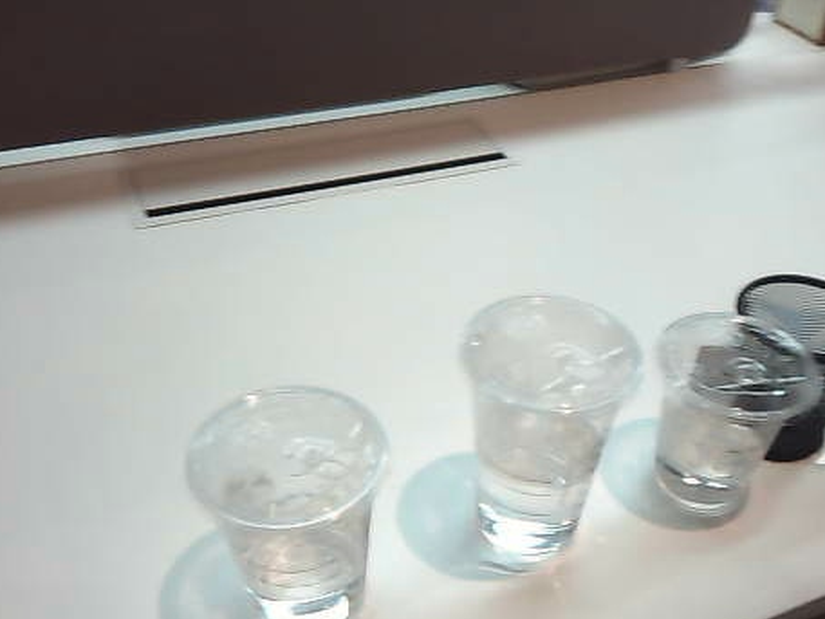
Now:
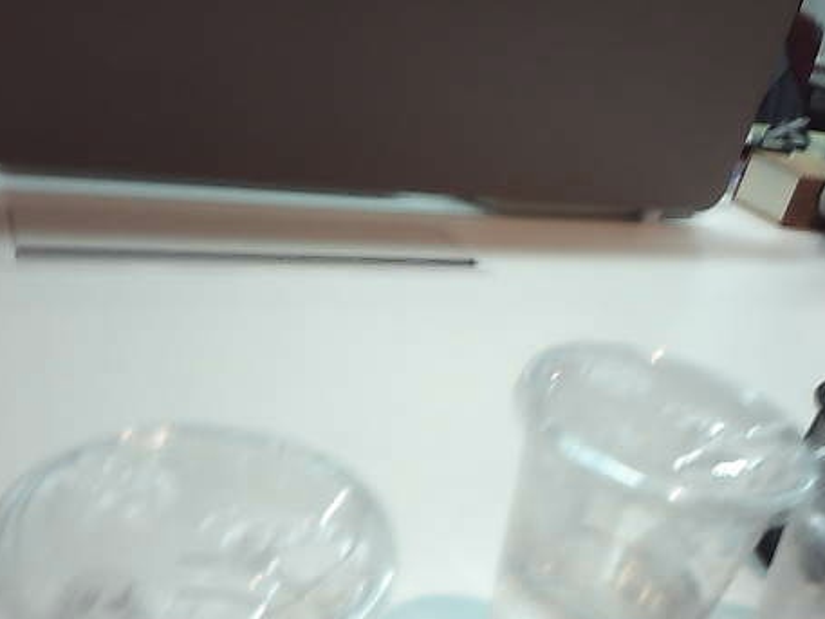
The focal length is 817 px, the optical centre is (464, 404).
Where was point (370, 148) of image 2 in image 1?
[404, 61]
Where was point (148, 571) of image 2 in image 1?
[264, 475]
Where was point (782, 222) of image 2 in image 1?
[820, 42]
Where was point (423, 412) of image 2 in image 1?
[453, 312]
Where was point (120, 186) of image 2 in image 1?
[207, 132]
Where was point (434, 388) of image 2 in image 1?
[462, 289]
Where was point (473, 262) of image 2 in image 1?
[502, 155]
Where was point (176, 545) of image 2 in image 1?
[276, 461]
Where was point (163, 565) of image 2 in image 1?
[271, 472]
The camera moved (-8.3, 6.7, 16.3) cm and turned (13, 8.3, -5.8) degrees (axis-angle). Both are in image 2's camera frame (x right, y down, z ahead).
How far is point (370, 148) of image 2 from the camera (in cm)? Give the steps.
Same point in image 1: (404, 61)
Lens distortion: small
With the camera's turn undone = (404, 61) rotated by (-13, -8.3, 5.8) degrees = (315, 249)
Shift in y = 249 - 148 = 101 px
Pixels from centre = 249 - 404 = -155 px
Depth = (focal length * move down - pixels from centre * move ahead) / shift = (817 * 6.7 - (-155) * 16.3) / 101 = (5473.9 - (-2526.5)) / 101 = 8000.4 / 101 = 79.2 cm
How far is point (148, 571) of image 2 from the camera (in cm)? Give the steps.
Same point in image 1: (264, 475)
Lens distortion: small
With the camera's turn undone = (264, 475) rotated by (-13, -8.3, 5.8) degrees = (103, 648)
Shift in y = 648 - 571 = 77 px
Pixels from centre = 648 - 404 = 244 px
Depth = (focal length * move down - pixels from centre * move ahead) / shift = (817 * 6.7 - 244 * 16.3) / 77 = (5473.9 - 3977.2) / 77 = 1496.7 / 77 = 19.4 cm
